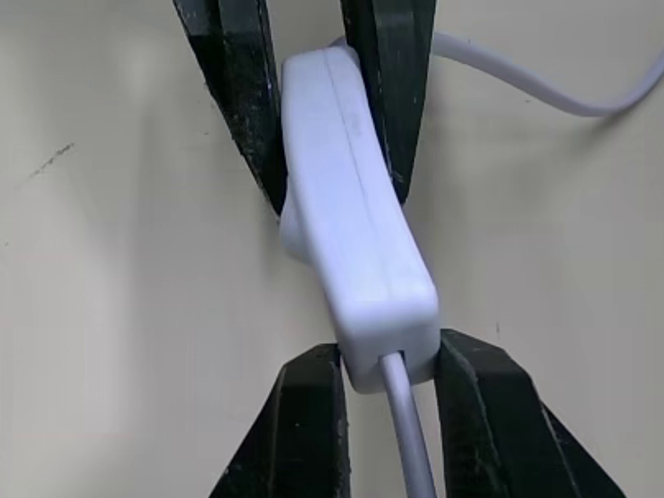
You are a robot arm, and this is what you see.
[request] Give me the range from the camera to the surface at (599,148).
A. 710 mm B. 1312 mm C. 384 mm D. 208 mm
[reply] D.
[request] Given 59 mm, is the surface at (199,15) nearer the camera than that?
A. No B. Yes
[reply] A.
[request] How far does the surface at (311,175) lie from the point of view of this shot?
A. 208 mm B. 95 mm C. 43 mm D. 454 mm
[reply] B.
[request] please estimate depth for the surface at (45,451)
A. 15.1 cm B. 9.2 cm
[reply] A.
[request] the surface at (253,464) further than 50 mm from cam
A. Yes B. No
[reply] A.
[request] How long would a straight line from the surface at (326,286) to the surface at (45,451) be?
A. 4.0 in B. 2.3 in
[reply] A.
